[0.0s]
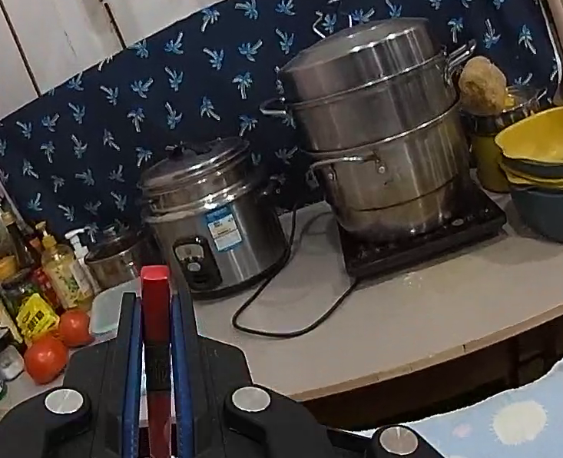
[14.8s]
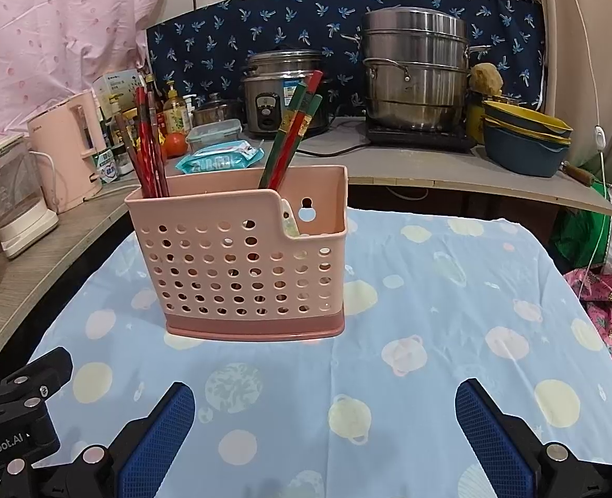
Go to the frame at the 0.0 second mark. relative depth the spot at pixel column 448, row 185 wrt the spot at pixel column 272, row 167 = -14.5 inches.
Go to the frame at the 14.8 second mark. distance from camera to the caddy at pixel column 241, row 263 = 10.1 inches.
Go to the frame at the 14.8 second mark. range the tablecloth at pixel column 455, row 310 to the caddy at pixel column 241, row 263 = 8.7 inches.
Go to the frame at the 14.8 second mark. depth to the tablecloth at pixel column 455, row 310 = 12.3 inches.
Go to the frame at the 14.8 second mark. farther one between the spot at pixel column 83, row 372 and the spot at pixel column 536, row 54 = The spot at pixel column 536, row 54.
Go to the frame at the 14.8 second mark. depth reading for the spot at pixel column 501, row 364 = 9.6 inches.
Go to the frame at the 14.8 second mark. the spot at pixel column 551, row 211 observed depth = 25.0 inches.
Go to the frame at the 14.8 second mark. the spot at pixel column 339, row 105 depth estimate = 43.4 inches.
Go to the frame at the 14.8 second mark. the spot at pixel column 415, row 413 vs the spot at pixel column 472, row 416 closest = The spot at pixel column 472, row 416.
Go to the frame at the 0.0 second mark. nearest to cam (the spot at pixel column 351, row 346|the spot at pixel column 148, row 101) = The spot at pixel column 351, row 346.
